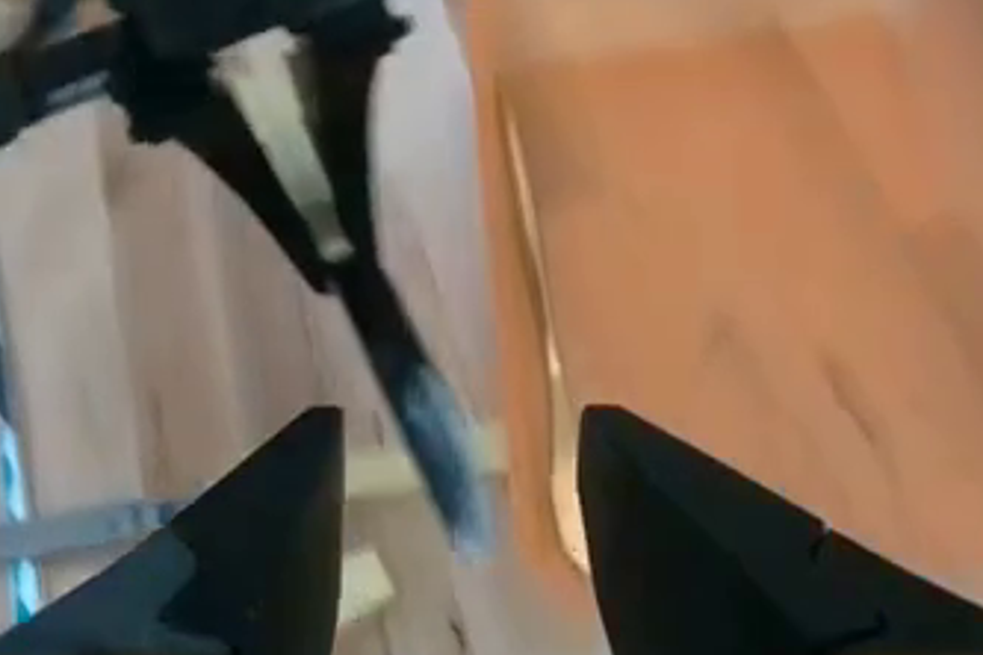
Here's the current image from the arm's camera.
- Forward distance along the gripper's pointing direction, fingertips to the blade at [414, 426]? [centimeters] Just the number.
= 12.0
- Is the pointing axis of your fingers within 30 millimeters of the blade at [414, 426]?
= Nope.
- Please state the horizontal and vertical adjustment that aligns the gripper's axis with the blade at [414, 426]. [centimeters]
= right 0.1, then down 6.3
